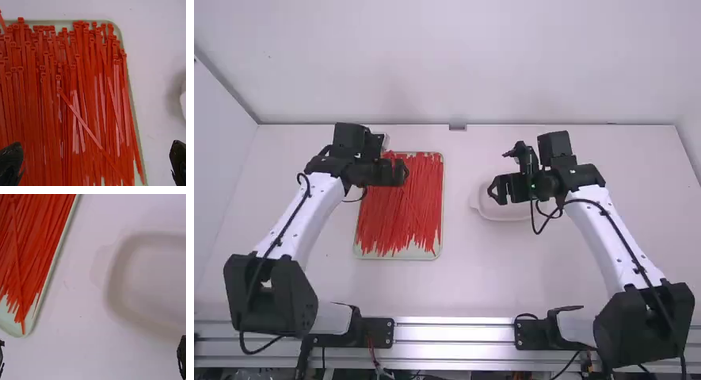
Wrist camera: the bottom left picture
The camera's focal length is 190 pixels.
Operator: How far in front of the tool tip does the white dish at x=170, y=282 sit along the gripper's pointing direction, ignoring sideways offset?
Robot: 170 mm
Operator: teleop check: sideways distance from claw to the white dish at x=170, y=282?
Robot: 114 mm right
